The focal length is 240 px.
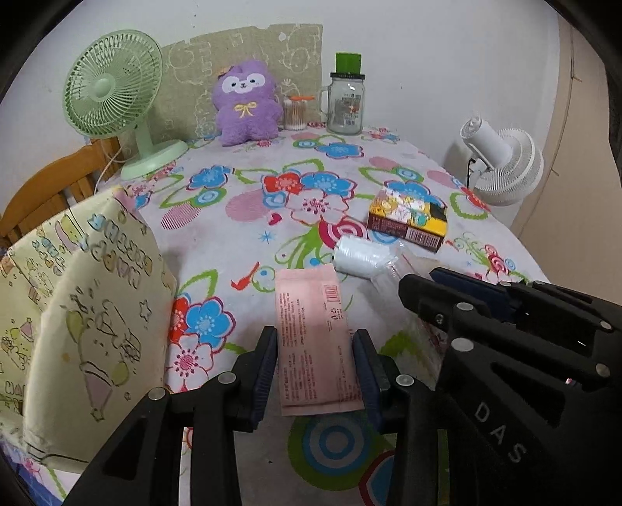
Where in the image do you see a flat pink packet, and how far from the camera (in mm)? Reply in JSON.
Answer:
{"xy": [315, 334], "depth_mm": 123}

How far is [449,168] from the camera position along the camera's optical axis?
711mm

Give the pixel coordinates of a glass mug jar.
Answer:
(345, 101)

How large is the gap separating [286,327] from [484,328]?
97mm

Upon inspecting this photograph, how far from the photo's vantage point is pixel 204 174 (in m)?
0.327

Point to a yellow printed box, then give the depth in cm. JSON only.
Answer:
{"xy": [408, 219], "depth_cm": 19.7}

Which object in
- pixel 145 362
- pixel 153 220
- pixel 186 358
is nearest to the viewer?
pixel 145 362

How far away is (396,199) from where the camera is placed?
0.726 feet

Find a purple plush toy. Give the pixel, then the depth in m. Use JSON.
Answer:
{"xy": [246, 104], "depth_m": 0.375}

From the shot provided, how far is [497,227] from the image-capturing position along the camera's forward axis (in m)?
0.241

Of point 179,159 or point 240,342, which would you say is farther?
point 179,159

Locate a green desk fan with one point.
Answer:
[116, 93]

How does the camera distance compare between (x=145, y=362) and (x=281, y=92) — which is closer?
(x=145, y=362)

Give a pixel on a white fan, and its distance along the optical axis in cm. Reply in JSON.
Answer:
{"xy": [505, 164], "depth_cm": 48.1}

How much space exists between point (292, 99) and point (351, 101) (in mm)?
124

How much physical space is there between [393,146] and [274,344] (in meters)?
0.453

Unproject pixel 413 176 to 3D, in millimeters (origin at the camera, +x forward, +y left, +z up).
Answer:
(315, -150, 142)

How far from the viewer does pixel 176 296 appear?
0.174 metres

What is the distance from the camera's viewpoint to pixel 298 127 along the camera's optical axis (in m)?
0.474

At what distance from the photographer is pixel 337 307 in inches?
5.26

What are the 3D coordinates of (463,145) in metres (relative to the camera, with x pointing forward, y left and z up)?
(0.640, -0.534, 0.450)

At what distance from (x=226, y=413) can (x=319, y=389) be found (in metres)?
0.054

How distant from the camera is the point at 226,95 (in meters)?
0.367
